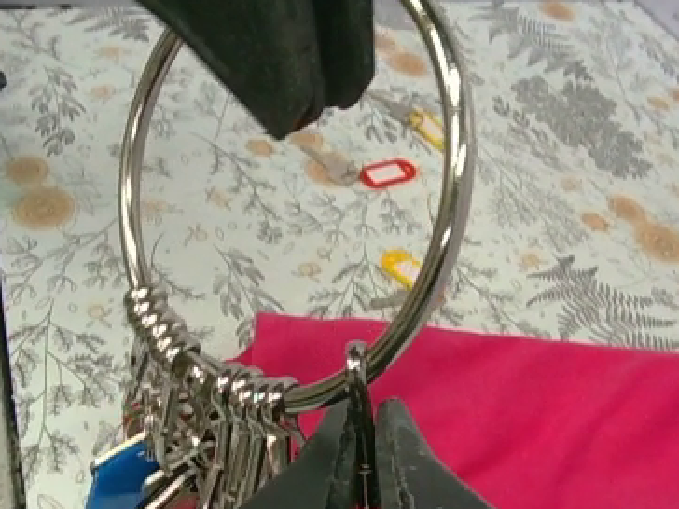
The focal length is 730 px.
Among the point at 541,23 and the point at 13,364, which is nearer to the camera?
the point at 13,364

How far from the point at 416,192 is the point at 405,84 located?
143mm

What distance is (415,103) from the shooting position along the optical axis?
25.19 inches

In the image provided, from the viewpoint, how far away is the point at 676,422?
410mm

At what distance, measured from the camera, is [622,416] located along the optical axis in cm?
41.0

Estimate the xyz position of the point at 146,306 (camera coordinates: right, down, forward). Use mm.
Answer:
(-39, 11, 150)

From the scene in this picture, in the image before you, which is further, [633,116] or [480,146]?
[633,116]

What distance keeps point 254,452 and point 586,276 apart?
431 mm

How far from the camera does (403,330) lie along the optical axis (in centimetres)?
12.6

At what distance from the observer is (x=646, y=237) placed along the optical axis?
0.56 meters

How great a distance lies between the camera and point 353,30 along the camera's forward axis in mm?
136

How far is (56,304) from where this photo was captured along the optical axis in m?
0.43

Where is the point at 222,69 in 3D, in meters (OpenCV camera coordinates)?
(-0.021, -0.032, 0.134)

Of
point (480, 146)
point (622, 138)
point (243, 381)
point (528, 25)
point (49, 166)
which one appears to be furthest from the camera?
point (528, 25)

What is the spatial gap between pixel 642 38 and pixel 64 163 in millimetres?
620

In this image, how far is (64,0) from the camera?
0.73 metres

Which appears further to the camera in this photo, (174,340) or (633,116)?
(633,116)

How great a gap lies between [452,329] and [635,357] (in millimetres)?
118

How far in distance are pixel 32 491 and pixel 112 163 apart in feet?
0.82

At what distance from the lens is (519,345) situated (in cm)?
44.7

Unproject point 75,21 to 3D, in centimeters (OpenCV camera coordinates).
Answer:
(-22.3, -19.6, 64.8)

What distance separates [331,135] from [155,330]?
457 millimetres

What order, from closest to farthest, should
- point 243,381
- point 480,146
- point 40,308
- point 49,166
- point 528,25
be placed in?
point 243,381
point 40,308
point 49,166
point 480,146
point 528,25
